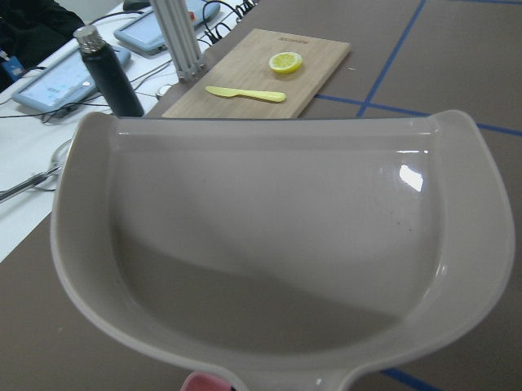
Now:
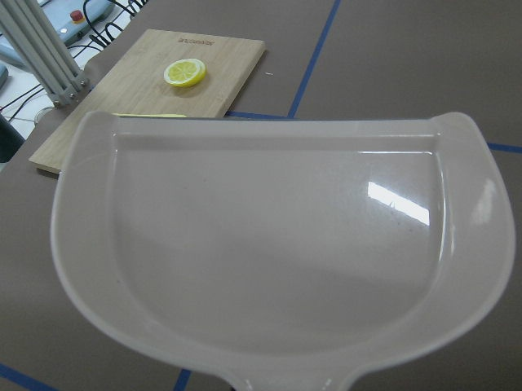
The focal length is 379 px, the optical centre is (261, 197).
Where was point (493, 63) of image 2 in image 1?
out of view
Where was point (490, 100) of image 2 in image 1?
out of view
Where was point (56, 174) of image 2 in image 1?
hidden
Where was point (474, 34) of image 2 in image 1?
out of view
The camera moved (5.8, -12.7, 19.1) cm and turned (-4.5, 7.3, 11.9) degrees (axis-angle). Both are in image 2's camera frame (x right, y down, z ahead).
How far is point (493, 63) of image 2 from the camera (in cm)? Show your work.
In image 1: out of view, so can't triangulate
Estimated depth ≈ 43.6 cm
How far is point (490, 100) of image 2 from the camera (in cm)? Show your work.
In image 1: out of view, so can't triangulate
Estimated depth ≈ 41.0 cm
